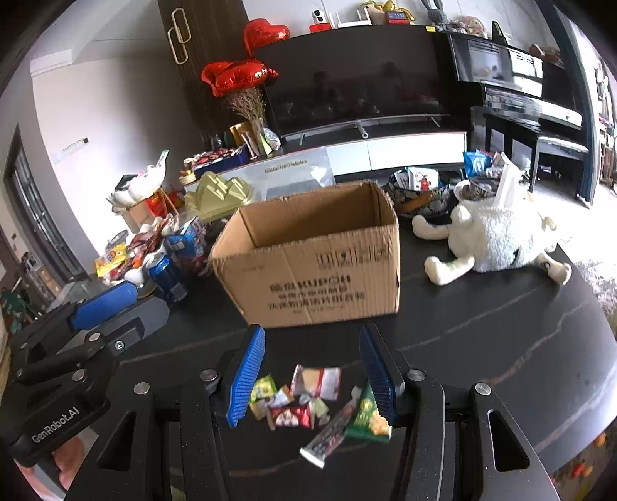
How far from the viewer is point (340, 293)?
303 millimetres

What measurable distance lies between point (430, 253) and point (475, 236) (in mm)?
102

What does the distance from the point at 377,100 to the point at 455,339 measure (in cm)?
159.0

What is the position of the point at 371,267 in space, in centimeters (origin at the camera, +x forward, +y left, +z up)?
(27.3, -7.0, -0.3)

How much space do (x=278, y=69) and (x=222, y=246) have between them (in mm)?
1509

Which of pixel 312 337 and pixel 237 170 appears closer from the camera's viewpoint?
pixel 312 337

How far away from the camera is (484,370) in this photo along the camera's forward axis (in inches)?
8.89

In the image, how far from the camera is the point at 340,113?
1.367 metres

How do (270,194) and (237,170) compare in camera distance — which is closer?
(270,194)

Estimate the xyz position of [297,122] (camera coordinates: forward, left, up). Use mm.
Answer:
(1432, 100, 986)

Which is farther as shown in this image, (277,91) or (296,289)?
(277,91)

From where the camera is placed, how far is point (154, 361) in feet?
1.191

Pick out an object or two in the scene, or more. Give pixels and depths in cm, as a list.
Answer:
- white plush sheep (490, 239): 29.4 cm
- black table (501, 347): 23.8 cm
- green packet (366, 420): 21.7 cm
- long silver bar (331, 435): 21.6 cm

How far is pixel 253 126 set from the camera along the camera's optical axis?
4.552 ft

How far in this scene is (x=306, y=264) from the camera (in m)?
0.274

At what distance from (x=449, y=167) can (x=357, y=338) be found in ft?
4.752

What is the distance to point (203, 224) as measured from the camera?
54.4cm

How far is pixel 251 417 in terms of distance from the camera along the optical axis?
0.863 ft
